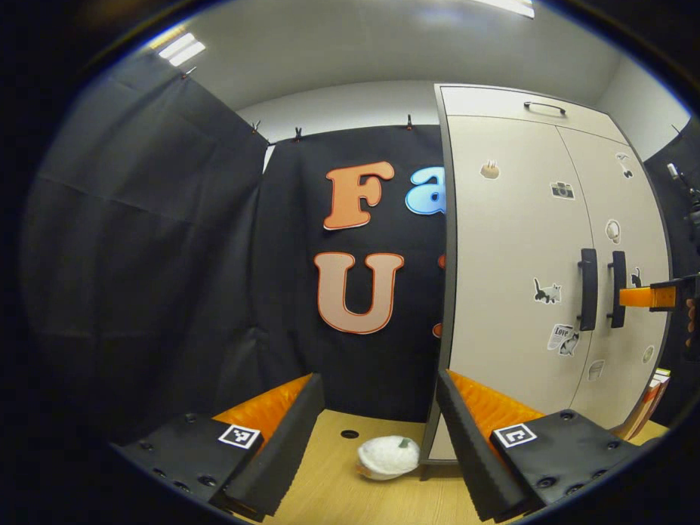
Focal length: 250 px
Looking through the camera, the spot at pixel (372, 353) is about 81cm away.
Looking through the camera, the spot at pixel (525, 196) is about 31cm away.
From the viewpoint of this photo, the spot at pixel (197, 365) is 58cm away.
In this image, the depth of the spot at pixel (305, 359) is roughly 90cm.
